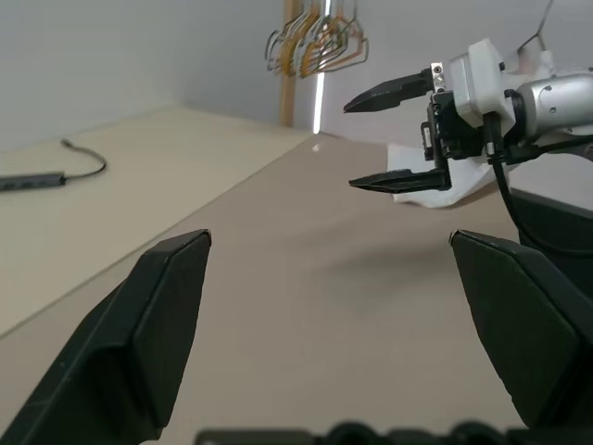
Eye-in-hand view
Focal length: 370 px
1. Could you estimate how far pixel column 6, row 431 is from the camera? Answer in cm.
5.0cm
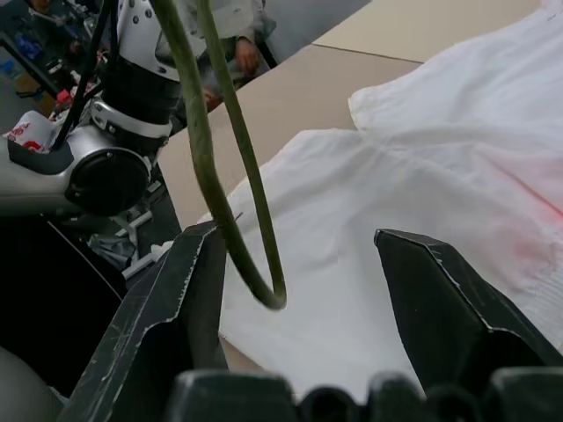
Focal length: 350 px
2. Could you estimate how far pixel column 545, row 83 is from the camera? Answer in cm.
32.9cm
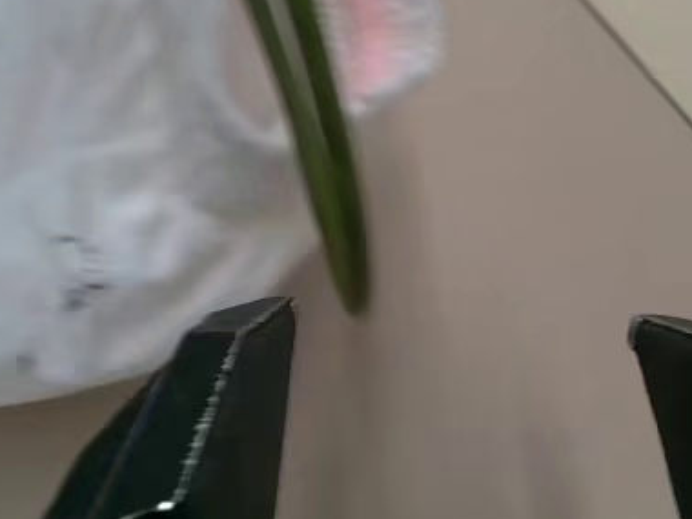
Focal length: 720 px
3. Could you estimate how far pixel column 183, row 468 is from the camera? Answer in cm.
6.1cm
